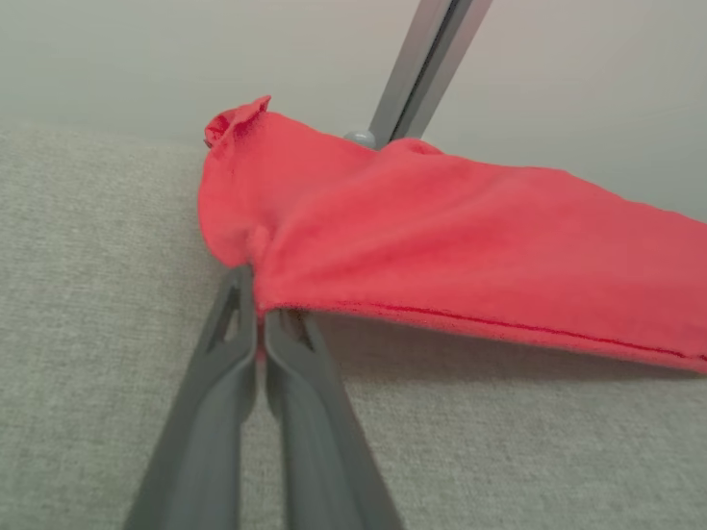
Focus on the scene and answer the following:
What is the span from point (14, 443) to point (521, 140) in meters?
0.57

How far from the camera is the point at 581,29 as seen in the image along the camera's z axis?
0.48 metres

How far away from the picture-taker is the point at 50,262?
15.7cm

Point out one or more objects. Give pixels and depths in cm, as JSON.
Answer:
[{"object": "metal bar", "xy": [445, 22], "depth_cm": 46.7}]

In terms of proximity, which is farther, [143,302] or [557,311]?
[557,311]

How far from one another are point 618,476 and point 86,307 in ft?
0.61

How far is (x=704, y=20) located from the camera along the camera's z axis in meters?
0.49

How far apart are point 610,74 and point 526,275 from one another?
17.08 inches

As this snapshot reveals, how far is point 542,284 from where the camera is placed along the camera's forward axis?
18.9cm

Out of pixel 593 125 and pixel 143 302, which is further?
pixel 593 125

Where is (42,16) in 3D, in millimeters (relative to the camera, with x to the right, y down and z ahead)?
(-296, -240, 396)

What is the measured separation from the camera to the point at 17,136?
20.8 cm

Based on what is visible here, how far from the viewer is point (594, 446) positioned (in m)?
0.18

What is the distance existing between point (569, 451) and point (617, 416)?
3.1cm

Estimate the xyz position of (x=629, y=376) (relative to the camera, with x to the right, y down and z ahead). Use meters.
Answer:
(0.109, 0.045, 0.210)

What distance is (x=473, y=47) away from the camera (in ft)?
1.60

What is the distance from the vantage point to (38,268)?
0.15 metres

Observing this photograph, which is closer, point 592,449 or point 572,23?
point 592,449
